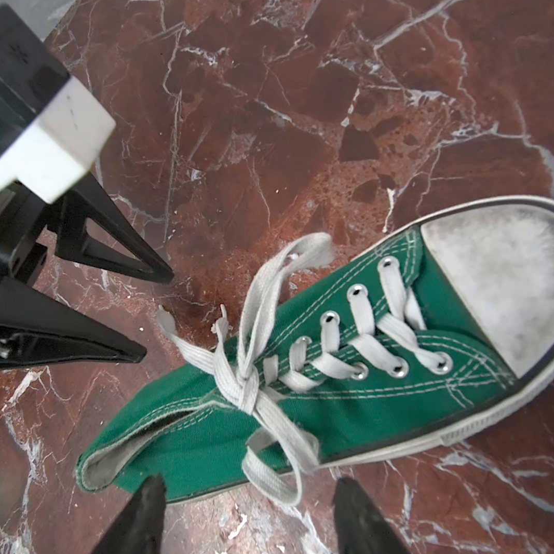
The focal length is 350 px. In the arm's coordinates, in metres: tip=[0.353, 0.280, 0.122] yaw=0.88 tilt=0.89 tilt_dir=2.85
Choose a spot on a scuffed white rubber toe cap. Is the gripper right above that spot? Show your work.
Scuffed white rubber toe cap: pixel (518, 252)
Going straight down, the gripper lands at: (299, 469)
Gap right in the picture: about 0.091 m
Gap up in the picture: about 0.077 m
Picture right, in the arm's axes = (cos(yaw), sin(yaw)) = (cos(0.88), sin(0.88)) = (0.637, 0.771)
Picture up, in the arm's axes = (-sin(yaw), cos(yaw)) = (-0.771, 0.637)
Move = gap right * picture right + gap up * picture up = 0.091 * (0.637, 0.771) + 0.077 * (-0.771, 0.637) = (-0.001, 0.119) m
New position = tip + move = (0.353, 0.280) + (-0.001, 0.119) = (0.352, 0.399) m
Distance to move = sqrt((-0.001)^2 + 0.119^2) = 0.119 m
Lined up (within 0.02 m)? 0.119 >= 0.02, so no
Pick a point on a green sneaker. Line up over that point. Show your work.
Green sneaker: pixel (400, 355)
Going straight down, the gripper lands at: (299, 469)
Gap right in the picture: about 0.043 m
Gap up in the picture: about 0.042 m
Picture right, in the arm's axes = (cos(yaw), sin(yaw)) = (cos(0.88), sin(0.88)) = (0.637, 0.771)
Picture up, in the arm's axes = (-sin(yaw), cos(yaw)) = (-0.771, 0.637)
Move = gap right * picture right + gap up * picture up = 0.043 * (0.637, 0.771) + 0.042 * (-0.771, 0.637) = (-0.005, 0.060) m
New position = tip + move = (0.353, 0.280) + (-0.005, 0.060) = (0.348, 0.340) m
Distance to move = sqrt((-0.005)^2 + 0.060^2) = 0.060 m
Lined up before the move (within 0.02 m)? 0.060 >= 0.02, so no
